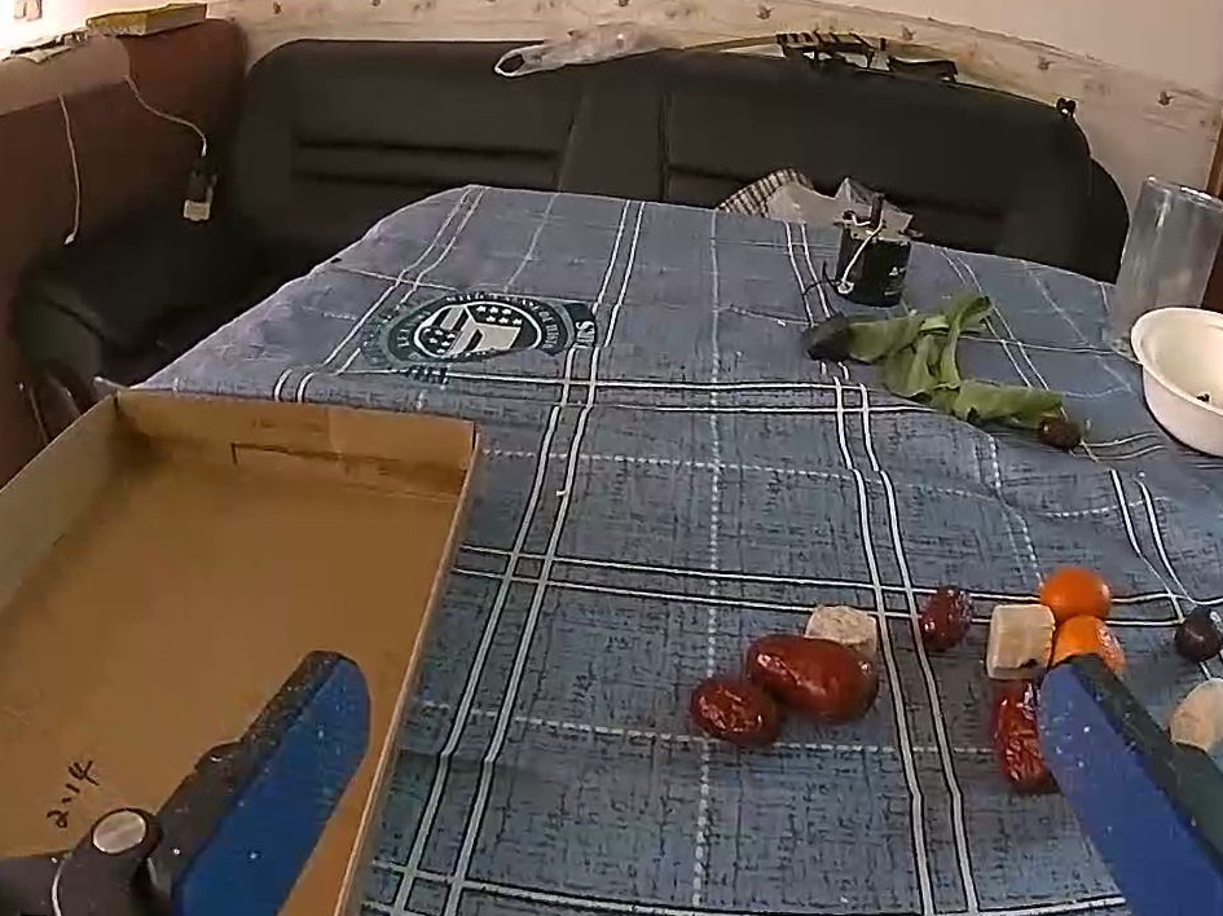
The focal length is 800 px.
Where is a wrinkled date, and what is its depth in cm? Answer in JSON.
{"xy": [821, 677], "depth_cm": 25.7}
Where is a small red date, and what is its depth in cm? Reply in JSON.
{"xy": [1015, 718], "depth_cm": 24.6}
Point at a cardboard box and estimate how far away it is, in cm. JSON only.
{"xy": [123, 607], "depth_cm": 24.6}
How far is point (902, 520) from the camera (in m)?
0.367
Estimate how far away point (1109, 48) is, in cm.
137.8
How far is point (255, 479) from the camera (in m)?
0.332
